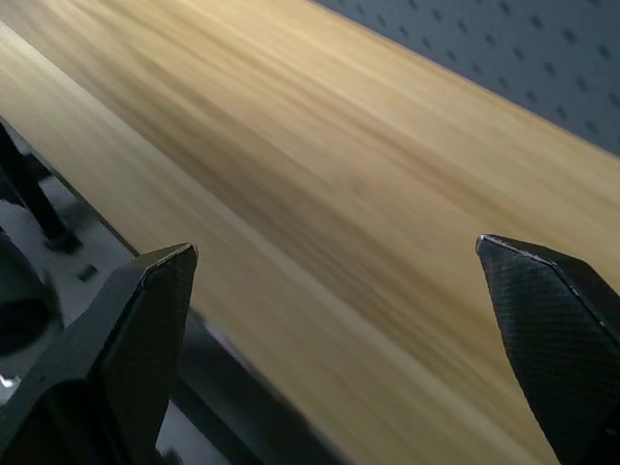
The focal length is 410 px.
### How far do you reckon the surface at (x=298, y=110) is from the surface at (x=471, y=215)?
approximately 14.1 cm

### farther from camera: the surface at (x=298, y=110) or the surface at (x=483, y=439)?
the surface at (x=298, y=110)

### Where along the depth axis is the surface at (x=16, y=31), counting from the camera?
approximately 32.5 cm

